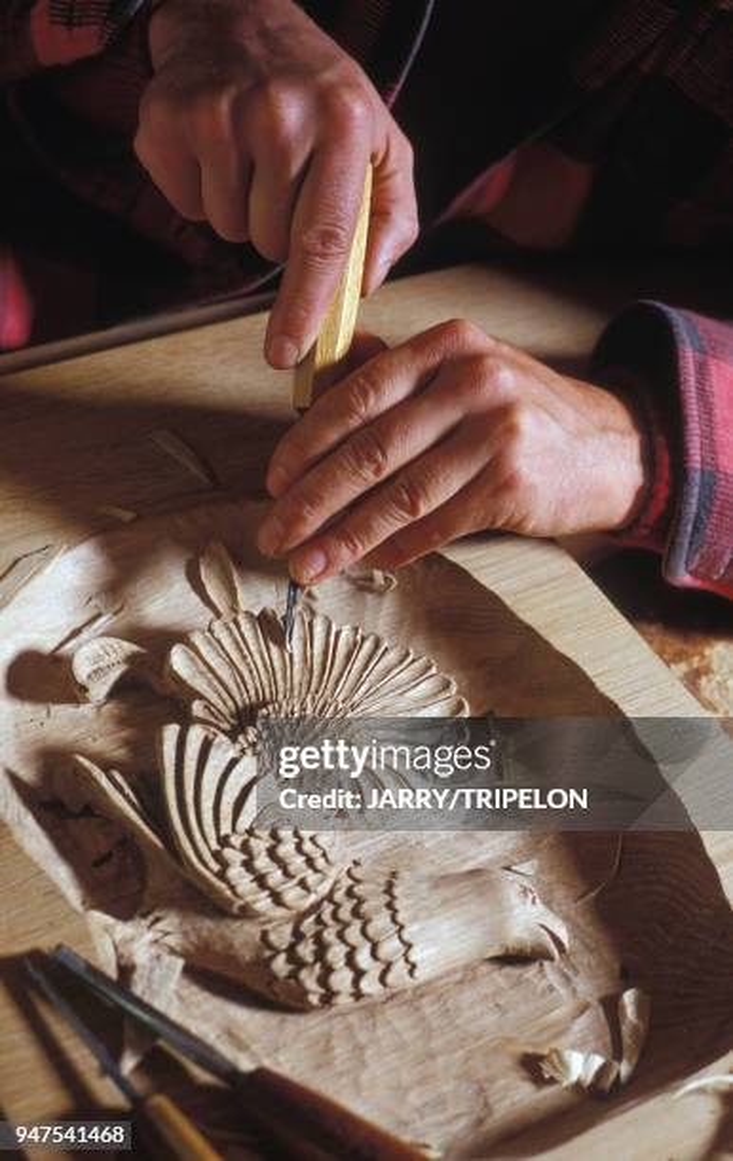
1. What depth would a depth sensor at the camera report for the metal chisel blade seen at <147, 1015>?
approx. 58.1cm
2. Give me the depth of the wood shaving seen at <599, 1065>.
approx. 60.3cm
